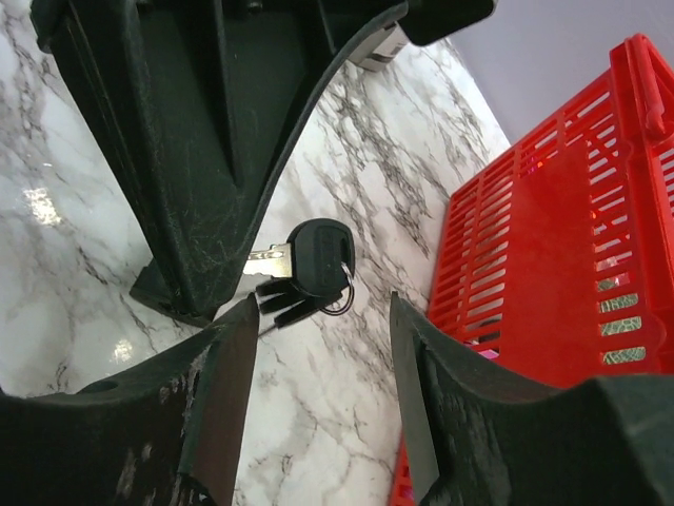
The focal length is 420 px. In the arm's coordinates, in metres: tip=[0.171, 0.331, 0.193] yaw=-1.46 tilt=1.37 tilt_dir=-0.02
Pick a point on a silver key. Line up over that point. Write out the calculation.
Silver key: pixel (275, 260)
Going straight down, the gripper lands at: (322, 309)
Offset right in the picture ≈ -0.024 m
Offset up in the picture ≈ 0.009 m
Picture right, in the arm's axes = (cos(yaw), sin(yaw)) = (cos(-1.46), sin(-1.46)) = (0.111, -0.994)
Picture up, in the arm's axes = (-sin(yaw), cos(yaw)) = (0.994, 0.111)
Move = offset right * picture right + offset up * picture up = -0.024 * (0.111, -0.994) + 0.009 * (0.994, 0.111) = (0.006, 0.025) m
Target = tip + move = (0.171, 0.331) + (0.006, 0.025) = (0.177, 0.356) m
Distance to move = sqrt(0.006^2 + 0.025^2) = 0.026 m
Lined up before the move (within 0.02 m)? 0.026 >= 0.02, so no
